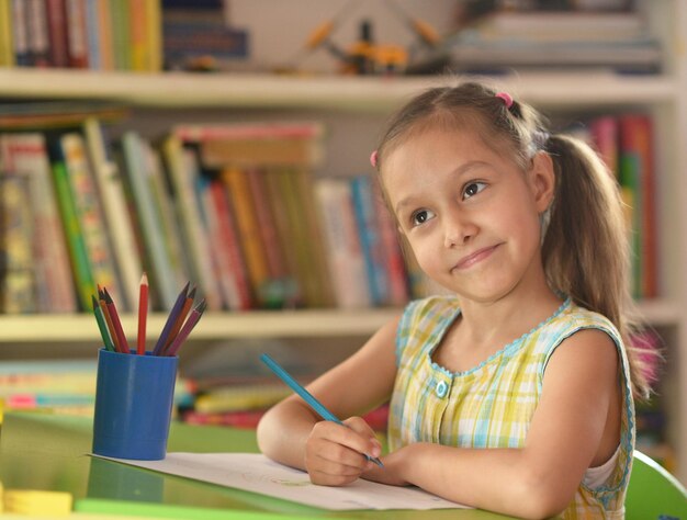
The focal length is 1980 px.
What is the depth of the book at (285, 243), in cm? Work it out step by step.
Edge pixels: (269, 170), (303, 303)
True size across the view: about 17.2 cm
Size in pixels = sqrt((303 - 269)^2 + (303 - 170)^2) = 137 px
Depth = focal length * true size / size in pixels = 1980 * 17.2 / 137 = 248.6 cm
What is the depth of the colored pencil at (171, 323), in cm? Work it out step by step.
Edge pixels: (189, 283), (157, 356)
True size across the view: about 6.3 cm
Size in pixels = sqrt((189 - 157)^2 + (356 - 283)^2) = 80 px
Depth = focal length * true size / size in pixels = 1980 * 6.3 / 80 = 155.9 cm
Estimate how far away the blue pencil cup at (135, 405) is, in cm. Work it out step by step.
Edge pixels: (135, 352), (135, 459)
True size across the view: about 8.4 cm
Size in pixels = 459 - 352 = 107 px
Depth = focal length * true size / size in pixels = 1980 * 8.4 / 107 = 155.4 cm
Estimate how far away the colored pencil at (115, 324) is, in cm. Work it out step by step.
Edge pixels: (104, 287), (124, 353)
True size across the view: about 5.4 cm
Size in pixels = sqrt((124 - 104)^2 + (353 - 287)^2) = 69 px
Depth = focal length * true size / size in pixels = 1980 * 5.4 / 69 = 155.0 cm
